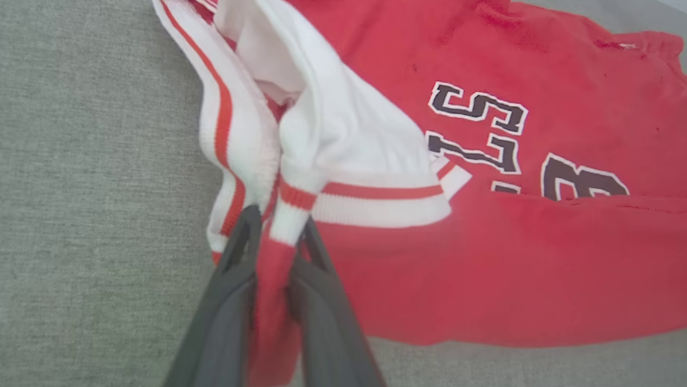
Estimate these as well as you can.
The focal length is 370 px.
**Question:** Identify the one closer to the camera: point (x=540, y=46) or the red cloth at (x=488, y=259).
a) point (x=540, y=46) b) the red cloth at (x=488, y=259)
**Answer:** b

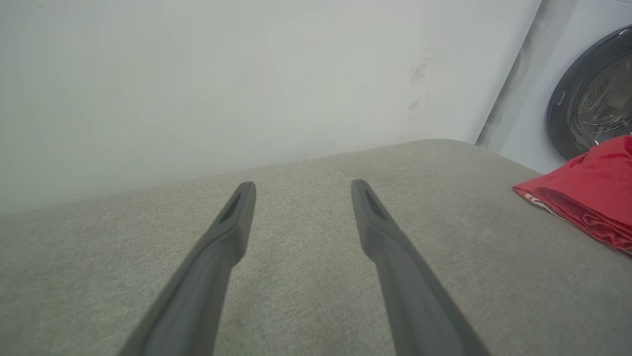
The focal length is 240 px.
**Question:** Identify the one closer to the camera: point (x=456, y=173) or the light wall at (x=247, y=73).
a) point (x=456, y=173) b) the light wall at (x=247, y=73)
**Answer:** a

